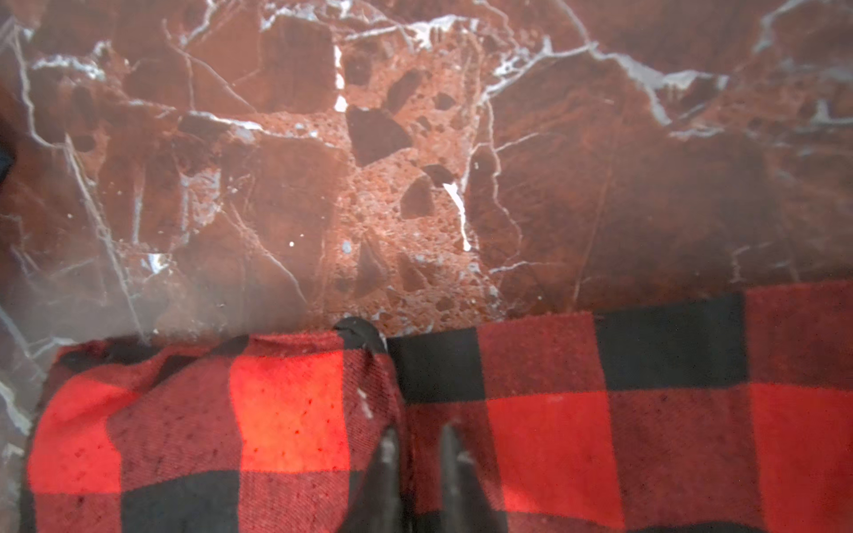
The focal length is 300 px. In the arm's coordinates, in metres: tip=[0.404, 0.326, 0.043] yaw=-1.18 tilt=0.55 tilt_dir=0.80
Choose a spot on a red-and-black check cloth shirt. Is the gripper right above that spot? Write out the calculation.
Red-and-black check cloth shirt: pixel (671, 417)
Spot straight below the gripper: (418, 425)
Gap right in the picture ≈ 0.074 m
Gap up in the picture ≈ 0.009 m
Picture right, in the arm's axes = (cos(yaw), sin(yaw)) = (cos(-1.18), sin(-1.18)) = (0.381, -0.925)
Picture up, in the arm's axes = (-sin(yaw), cos(yaw)) = (0.925, 0.381)
Move = gap right × picture right + gap up × picture up = 0.074 × (0.381, -0.925) + 0.009 × (0.925, 0.381) = (0.037, -0.065) m
Goal = tip + move = (0.404, 0.326) + (0.037, -0.065) = (0.441, 0.261) m
Distance to move = √(0.037² + (-0.065)²) = 0.075 m
Lined up (within 0.02 m)? 0.075 ≥ 0.02, so no
